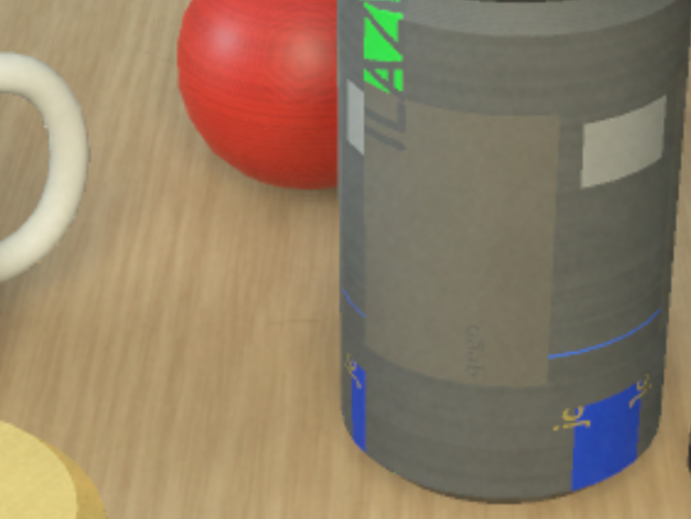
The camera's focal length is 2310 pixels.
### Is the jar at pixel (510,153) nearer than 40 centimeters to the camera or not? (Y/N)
N

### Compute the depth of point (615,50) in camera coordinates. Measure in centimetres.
47.4

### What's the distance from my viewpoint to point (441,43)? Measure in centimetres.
47.3

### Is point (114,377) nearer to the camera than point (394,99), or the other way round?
point (394,99)

